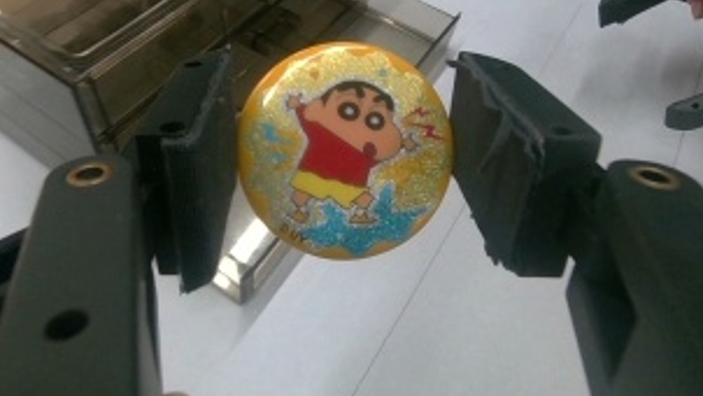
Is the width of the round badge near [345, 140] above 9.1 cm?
No
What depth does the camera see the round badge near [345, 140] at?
I'd say 9.4 cm.
